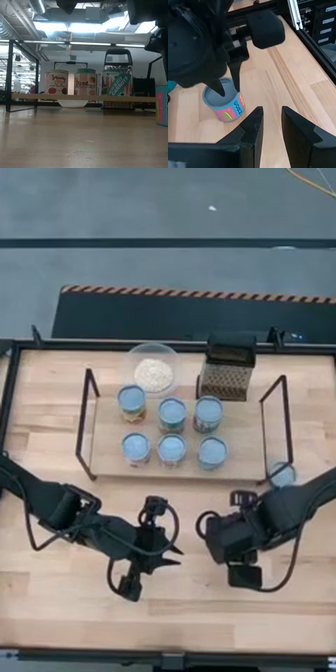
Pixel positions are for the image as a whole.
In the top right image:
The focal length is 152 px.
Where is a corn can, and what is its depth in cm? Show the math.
Pixel: (225, 101)
Opposite edges: (210, 109), (239, 92)
Apparent span = sqrt((239 - 210)^2 + (109 - 92)^2) = 34 px
Actual span: about 5.5 cm
Depth = focal length * actual span / apparent span = 152 * 5.5 / 34 = 24.6 cm
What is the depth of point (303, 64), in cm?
35.2
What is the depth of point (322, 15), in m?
0.521
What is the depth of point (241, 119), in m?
0.287
